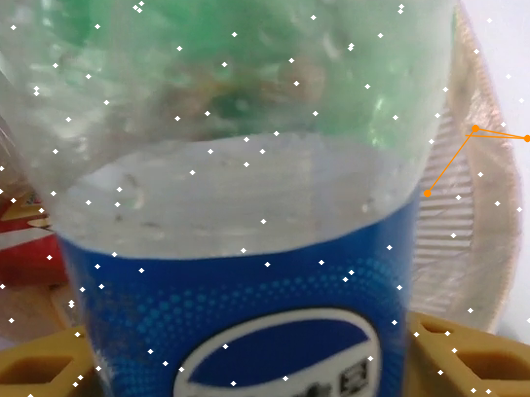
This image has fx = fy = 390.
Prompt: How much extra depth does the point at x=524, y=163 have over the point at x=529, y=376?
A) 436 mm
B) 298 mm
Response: A

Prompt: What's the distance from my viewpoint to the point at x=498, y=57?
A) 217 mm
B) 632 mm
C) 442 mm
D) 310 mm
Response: C

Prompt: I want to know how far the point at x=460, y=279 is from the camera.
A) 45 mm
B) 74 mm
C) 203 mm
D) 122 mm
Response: C

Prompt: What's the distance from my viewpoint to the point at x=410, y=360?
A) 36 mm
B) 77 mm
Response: B

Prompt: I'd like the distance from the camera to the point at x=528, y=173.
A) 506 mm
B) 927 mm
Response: A

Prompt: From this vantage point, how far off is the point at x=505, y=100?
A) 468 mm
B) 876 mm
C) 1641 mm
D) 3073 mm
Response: A

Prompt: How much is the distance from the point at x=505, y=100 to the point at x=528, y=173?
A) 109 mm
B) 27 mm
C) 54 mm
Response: A

